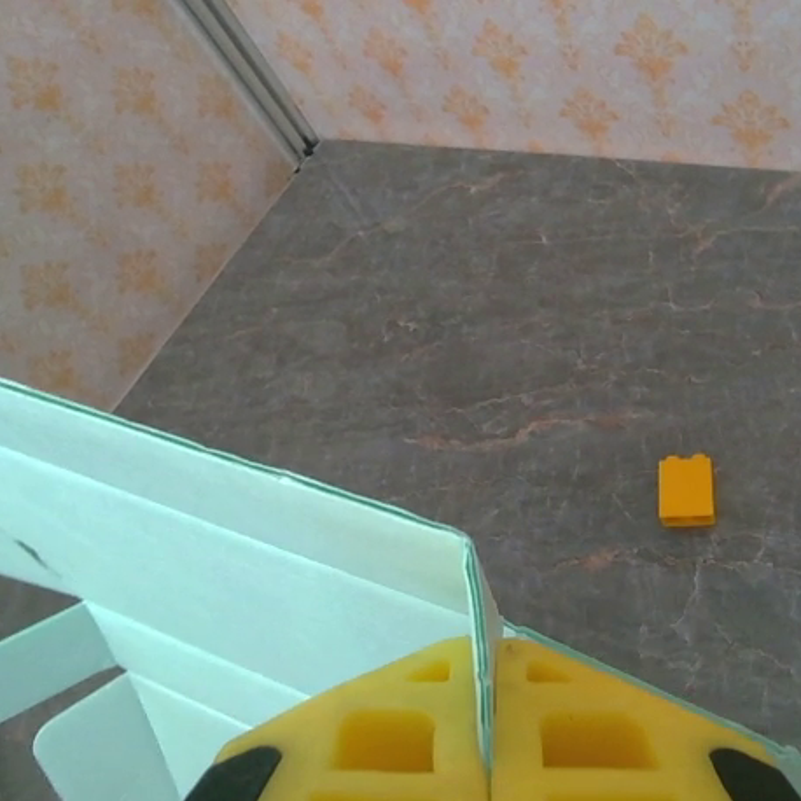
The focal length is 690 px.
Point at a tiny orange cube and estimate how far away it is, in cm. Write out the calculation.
Position in the image: (686, 497)
Endpoints: (683, 458), (687, 526)
Span in the image = √((687 - 683)² + (526 - 458)²) = 68 px
Actual span ≈ 4.2 cm
Depth = focal length · actual span / span in the image = 690 · 4.2 / 68 = 42.6 cm
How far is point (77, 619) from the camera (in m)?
0.222
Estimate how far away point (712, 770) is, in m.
0.060
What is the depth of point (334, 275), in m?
0.680
